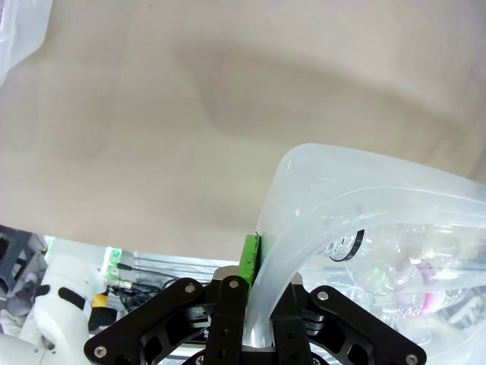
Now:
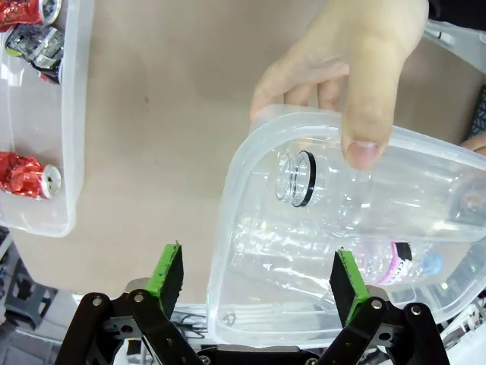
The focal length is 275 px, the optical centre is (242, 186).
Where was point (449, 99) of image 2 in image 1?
out of view
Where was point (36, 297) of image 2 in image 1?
[11, 257]
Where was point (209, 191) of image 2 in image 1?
[226, 57]
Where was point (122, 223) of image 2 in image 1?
[87, 110]
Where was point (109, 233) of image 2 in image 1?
[68, 130]
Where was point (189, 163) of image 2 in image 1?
[202, 9]
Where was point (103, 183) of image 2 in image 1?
[69, 43]
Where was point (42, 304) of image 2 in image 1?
[16, 265]
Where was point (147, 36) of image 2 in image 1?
out of view
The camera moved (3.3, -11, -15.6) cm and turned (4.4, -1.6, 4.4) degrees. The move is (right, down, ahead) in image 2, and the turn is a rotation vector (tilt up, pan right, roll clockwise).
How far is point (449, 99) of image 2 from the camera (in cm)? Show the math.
In image 1: out of view, so can't triangulate
Depth ≈ 36.5 cm
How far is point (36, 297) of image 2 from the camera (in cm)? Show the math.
In image 1: (11, 257)
Lens distortion: too large to triangulate
Depth ≈ 154.0 cm
